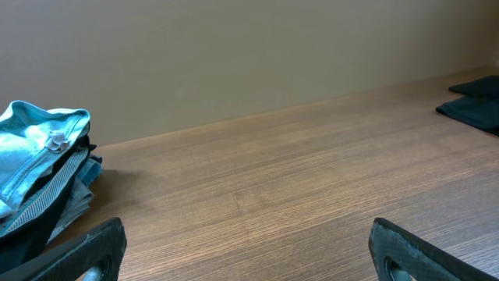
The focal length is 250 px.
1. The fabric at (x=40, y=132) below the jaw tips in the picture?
no
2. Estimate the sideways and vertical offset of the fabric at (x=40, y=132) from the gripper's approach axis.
26 cm to the left, 6 cm down
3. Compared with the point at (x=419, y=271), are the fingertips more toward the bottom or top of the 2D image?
top
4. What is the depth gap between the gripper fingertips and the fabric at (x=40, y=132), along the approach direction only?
22 cm
